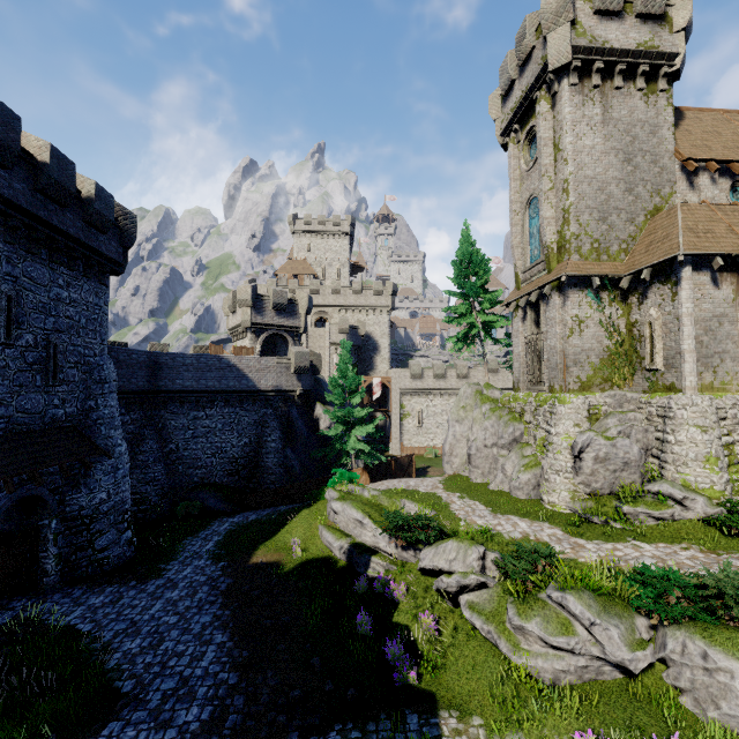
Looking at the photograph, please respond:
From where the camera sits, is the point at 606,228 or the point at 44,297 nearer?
the point at 44,297

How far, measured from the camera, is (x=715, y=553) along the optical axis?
1130 centimetres

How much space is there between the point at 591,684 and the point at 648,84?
85.2ft

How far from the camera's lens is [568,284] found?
18109 mm

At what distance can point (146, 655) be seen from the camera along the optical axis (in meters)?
11.0

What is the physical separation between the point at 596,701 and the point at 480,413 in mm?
17426

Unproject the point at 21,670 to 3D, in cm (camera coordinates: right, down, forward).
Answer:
(-997, 861, 1058)

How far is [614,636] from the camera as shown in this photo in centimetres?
839

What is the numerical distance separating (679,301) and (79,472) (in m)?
26.6

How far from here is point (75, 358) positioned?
53.0ft

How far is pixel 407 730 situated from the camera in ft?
27.1

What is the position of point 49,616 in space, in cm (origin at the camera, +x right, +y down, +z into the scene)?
(-1138, 875, 1312)

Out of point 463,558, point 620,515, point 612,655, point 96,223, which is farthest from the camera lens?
point 96,223

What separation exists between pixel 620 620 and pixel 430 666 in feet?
17.0

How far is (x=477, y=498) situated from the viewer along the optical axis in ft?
60.7

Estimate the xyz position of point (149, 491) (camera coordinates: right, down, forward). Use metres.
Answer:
(-13.57, 7.52, 22.80)

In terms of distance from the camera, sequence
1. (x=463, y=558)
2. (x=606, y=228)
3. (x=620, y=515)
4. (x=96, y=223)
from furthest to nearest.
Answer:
1. (x=606, y=228)
2. (x=96, y=223)
3. (x=620, y=515)
4. (x=463, y=558)

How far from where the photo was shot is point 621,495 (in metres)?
13.9

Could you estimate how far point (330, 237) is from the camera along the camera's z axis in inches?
2594

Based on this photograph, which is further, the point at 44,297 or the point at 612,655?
the point at 44,297

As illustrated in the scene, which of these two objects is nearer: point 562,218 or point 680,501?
point 680,501

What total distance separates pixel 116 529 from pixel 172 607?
6434 millimetres

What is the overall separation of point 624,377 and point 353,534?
14.9m
